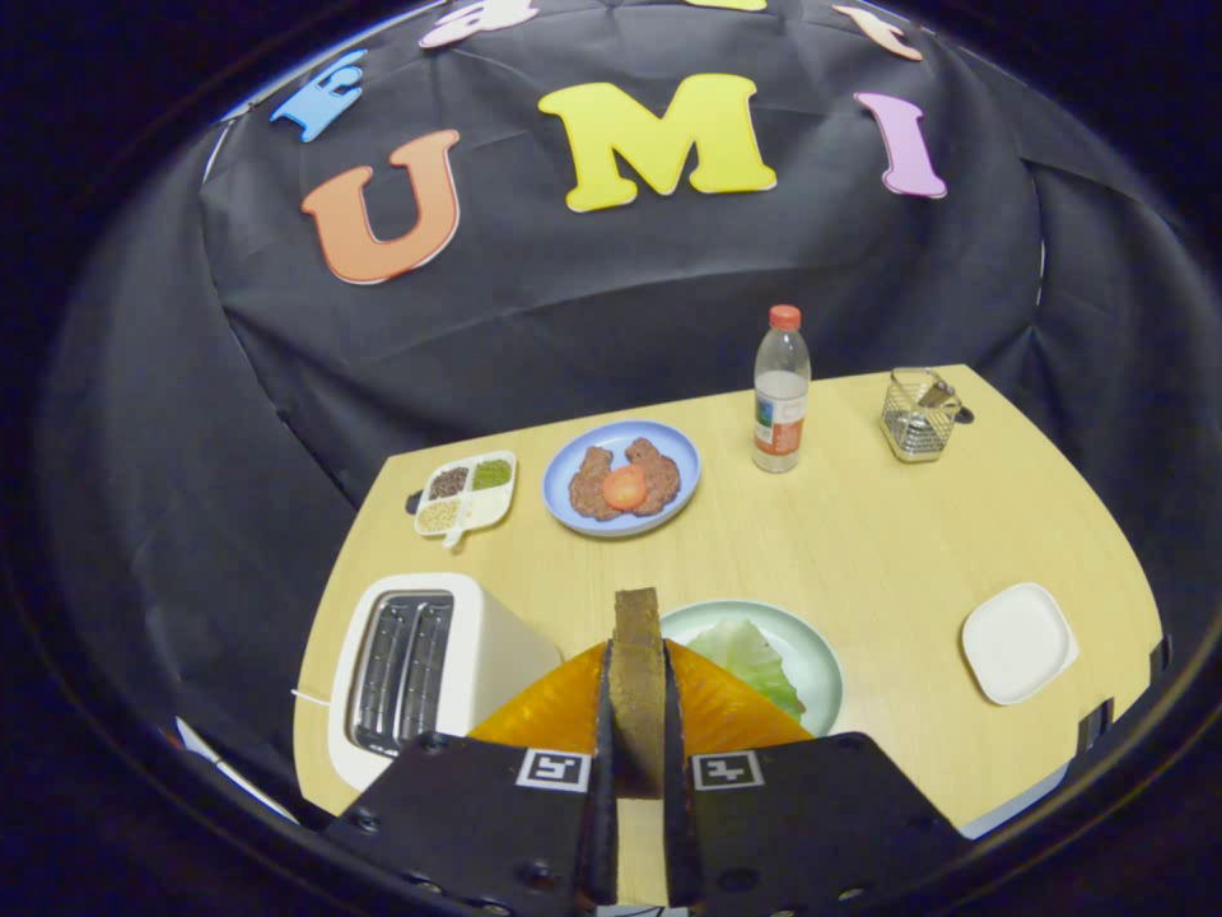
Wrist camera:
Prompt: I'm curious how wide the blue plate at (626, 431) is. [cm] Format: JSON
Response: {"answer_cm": 21.3}

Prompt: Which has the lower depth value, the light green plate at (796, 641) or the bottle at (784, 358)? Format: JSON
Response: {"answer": "light green plate"}

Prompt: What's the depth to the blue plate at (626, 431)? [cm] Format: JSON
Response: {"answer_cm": 60.0}

